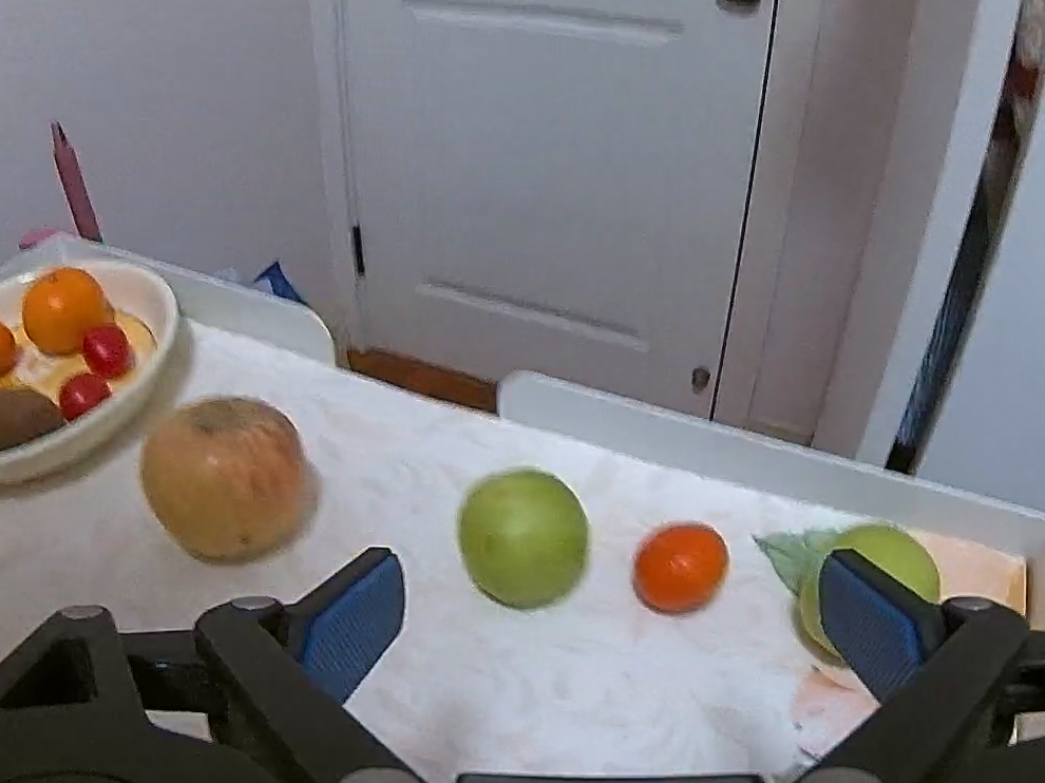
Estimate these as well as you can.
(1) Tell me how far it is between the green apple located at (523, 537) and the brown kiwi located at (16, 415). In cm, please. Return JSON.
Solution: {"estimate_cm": 26.8}
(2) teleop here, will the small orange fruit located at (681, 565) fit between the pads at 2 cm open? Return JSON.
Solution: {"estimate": false}
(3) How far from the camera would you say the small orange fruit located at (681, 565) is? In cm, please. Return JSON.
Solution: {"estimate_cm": 30.5}
